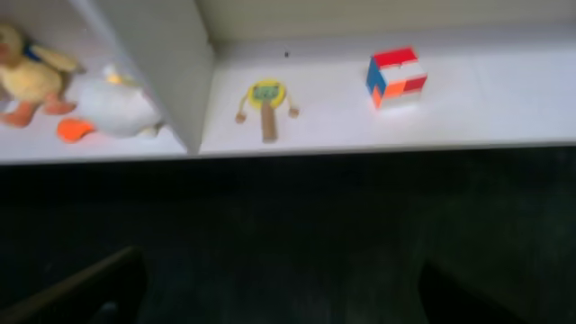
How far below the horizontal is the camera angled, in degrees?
62

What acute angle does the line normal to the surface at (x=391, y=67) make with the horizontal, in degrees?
88

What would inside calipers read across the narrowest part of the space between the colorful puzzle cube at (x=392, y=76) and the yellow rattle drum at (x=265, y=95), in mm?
92

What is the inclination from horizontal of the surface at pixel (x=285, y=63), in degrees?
0

